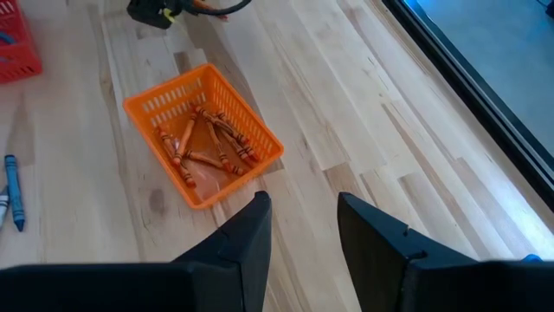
Operator: If every pixel's y were replaced by height minus y, which side would the blue crayon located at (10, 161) land on, right or left?
Robot: Left
Operator: Measuring the gap starting at the blue crayon and ending at the gripper, which direction would the ruler point, from the camera's view, right or left?
Robot: Right
